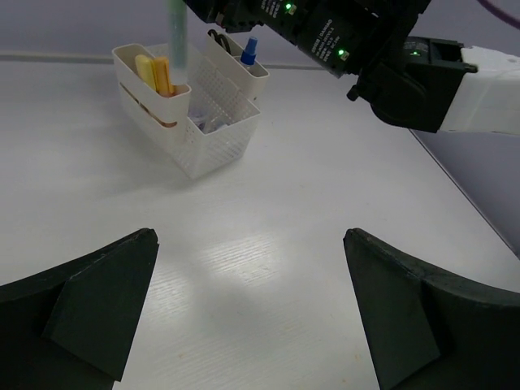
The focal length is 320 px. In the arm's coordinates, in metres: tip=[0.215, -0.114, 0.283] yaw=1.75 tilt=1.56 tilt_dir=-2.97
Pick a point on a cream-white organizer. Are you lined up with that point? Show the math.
Cream-white organizer: at (197, 152)
Where the gripper would land, going straight down: (177, 358)
Error right in the image ≈ -0.020 m, ignoring height (the point only appears right of the landing spot because of the viewpoint)
Error up in the image ≈ 0.258 m
Image right, in the arm's axes = (cos(yaw), sin(yaw)) = (cos(1.75), sin(1.75)) = (-0.178, 0.984)
Image up, in the arm's axes = (-sin(yaw), cos(yaw)) = (-0.984, -0.178)
Move = error right * image right + error up * image up = -0.020 * (-0.178, 0.984) + 0.258 * (-0.984, -0.178) = (-0.250, -0.066) m
Goal = tip + move = (0.215, -0.114) + (-0.250, -0.066) = (-0.035, -0.180) m
Distance to move = sqrt((-0.250)^2 + (-0.066)^2) = 0.259 m
Lined up (within 0.02 m)? 0.259 >= 0.02, so no
